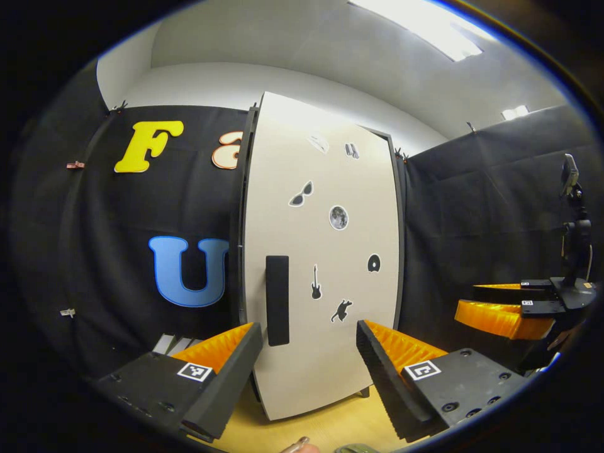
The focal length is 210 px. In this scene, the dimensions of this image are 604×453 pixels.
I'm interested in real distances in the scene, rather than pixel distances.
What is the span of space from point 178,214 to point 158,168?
26.6cm

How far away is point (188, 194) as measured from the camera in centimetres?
74.0

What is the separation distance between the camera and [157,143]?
0.690 meters

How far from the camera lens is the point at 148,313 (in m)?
0.570

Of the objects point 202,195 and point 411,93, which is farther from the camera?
point 411,93

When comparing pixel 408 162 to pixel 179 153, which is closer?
pixel 179 153

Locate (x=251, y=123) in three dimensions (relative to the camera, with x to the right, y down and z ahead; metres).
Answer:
(-0.122, -0.278, 0.412)

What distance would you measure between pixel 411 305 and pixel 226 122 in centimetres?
148.0

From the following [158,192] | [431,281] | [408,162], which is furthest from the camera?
[408,162]

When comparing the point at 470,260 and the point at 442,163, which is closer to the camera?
the point at 470,260

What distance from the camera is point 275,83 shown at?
1102 millimetres

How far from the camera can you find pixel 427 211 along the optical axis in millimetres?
950

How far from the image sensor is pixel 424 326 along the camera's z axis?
78.7 centimetres

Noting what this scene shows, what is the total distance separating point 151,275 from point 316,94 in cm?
166.6

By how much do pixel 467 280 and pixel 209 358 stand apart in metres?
1.038

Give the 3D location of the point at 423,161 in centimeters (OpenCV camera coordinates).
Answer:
(73.9, -45.5, 100.6)

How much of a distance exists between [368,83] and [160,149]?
181.0 centimetres

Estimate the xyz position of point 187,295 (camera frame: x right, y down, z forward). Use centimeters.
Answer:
(-45.8, 31.0, 66.7)

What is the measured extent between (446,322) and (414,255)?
0.461m

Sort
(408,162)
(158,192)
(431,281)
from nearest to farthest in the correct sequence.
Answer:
(158,192) → (431,281) → (408,162)

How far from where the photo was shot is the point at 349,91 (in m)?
1.394

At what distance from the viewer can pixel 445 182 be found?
883mm

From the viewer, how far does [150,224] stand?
2.115 ft
